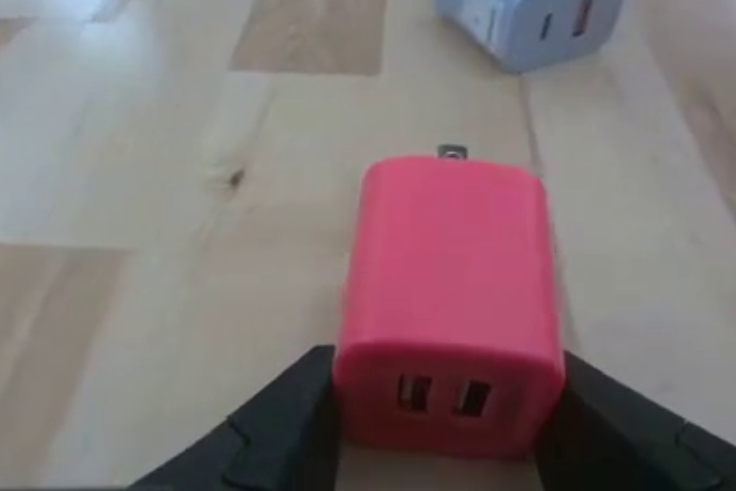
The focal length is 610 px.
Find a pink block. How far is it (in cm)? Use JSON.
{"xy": [448, 289], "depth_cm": 8.8}
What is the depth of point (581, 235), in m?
0.141
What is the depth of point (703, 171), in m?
0.156
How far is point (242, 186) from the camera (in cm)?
14.9
